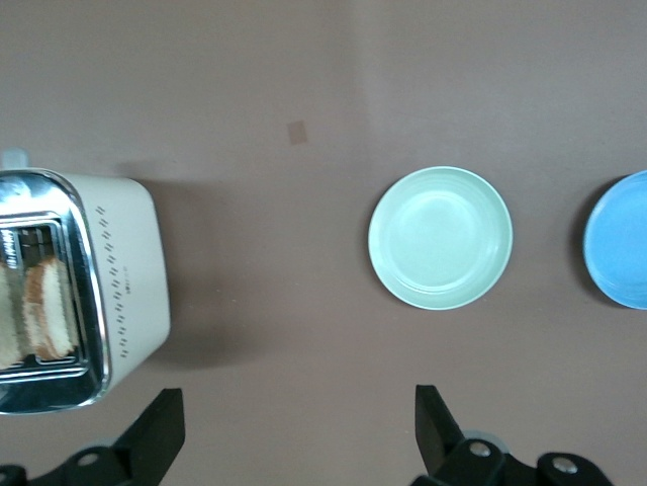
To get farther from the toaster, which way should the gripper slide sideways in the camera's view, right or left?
Right
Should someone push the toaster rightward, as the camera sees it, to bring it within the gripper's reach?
Yes
